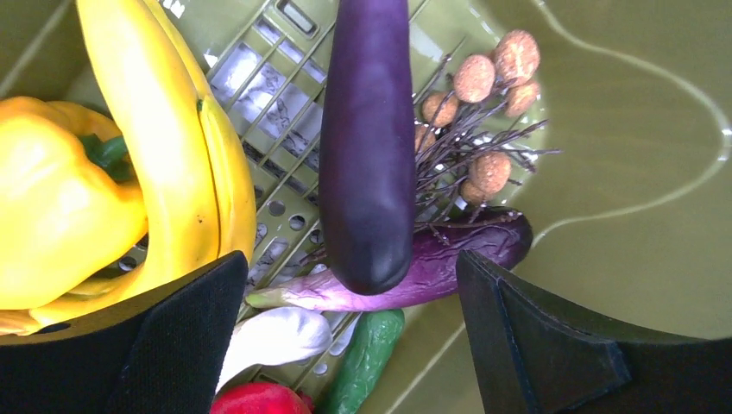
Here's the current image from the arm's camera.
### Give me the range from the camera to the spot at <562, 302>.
Around 3.7 in.

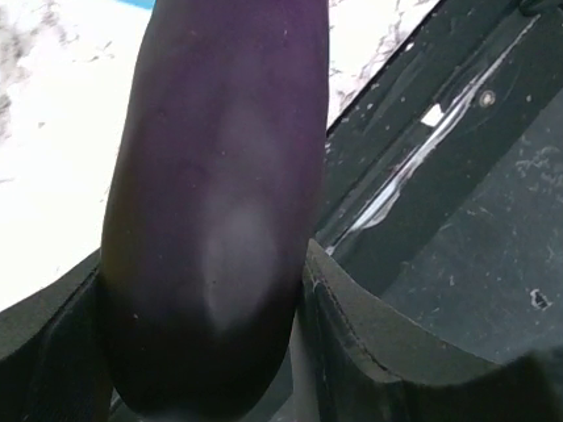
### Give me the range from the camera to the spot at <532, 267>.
Around 19.6 in.

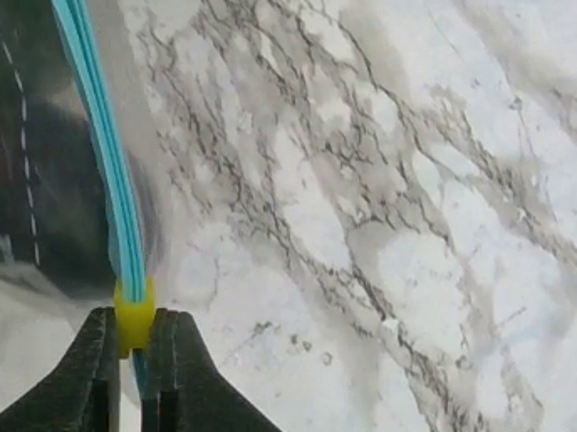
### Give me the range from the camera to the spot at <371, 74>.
Around 14.9 in.

